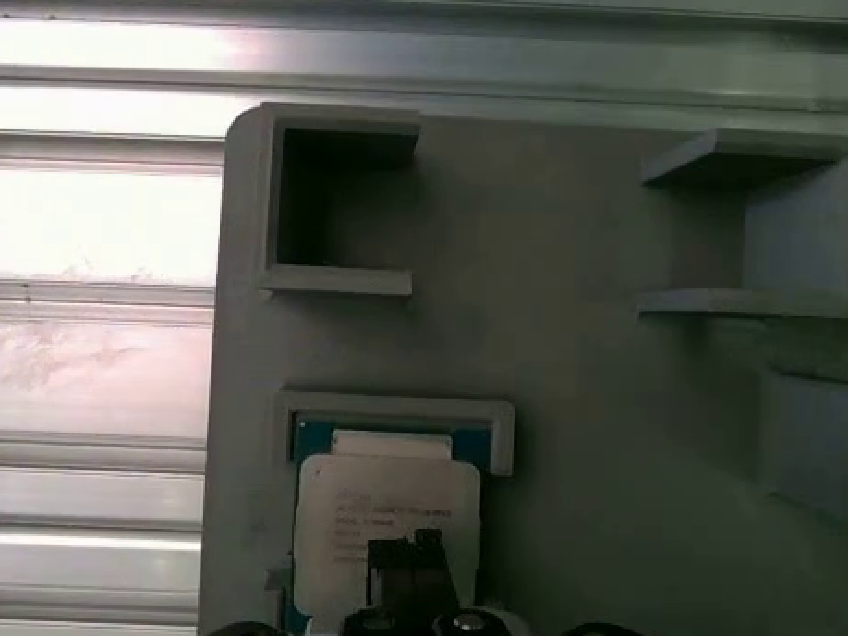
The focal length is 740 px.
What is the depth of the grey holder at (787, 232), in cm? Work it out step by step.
Real size: about 3.8 cm
Opposite edges: (751, 315), (756, 132)
Size in the image = sqrt((756 - 751)^2 + (315 - 132)^2) = 183 px
Depth = focal length * real size / size in the image = 740 * 3.8 / 183 = 15.4 cm
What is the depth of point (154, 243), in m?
0.195
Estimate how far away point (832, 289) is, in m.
0.153
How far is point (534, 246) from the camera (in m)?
0.188
